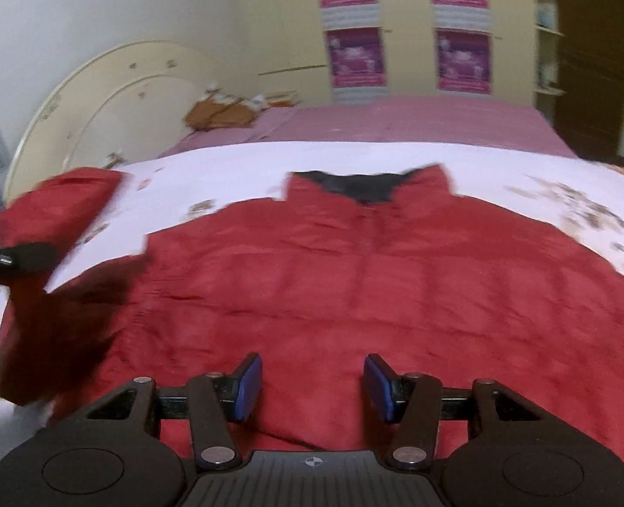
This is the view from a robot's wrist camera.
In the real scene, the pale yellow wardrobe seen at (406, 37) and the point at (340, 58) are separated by 0.48 metres, point to point.
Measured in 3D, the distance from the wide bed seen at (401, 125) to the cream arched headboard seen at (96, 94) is 1.27 metres.
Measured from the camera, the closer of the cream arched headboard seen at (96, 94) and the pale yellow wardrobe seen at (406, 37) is the cream arched headboard.
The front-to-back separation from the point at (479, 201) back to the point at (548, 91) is 1.45 metres.
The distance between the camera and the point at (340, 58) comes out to 1.97 metres.
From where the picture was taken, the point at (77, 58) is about 0.89 metres away.
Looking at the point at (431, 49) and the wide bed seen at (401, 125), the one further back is the point at (431, 49).
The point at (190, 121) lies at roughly 1.53 metres from the camera.
